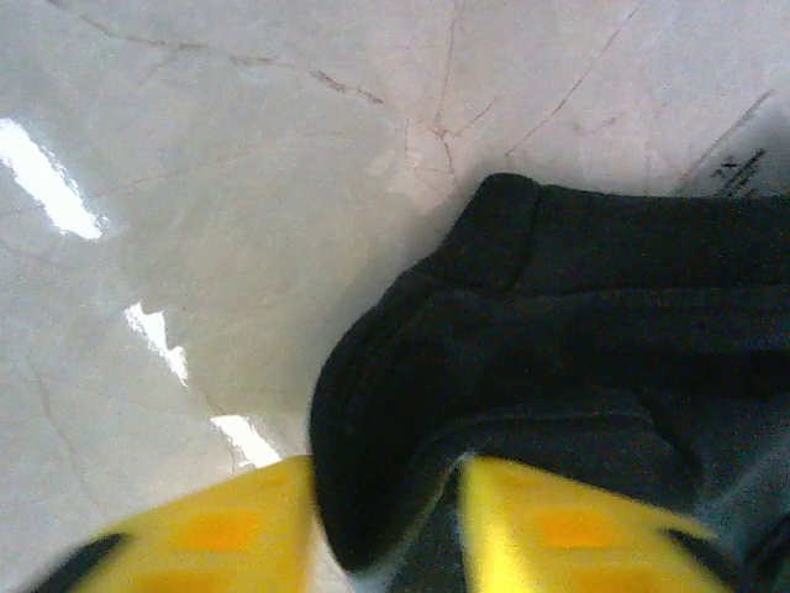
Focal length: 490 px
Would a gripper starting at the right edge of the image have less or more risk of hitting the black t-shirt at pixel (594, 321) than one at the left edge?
more
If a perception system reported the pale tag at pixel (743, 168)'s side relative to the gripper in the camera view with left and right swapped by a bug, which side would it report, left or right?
left
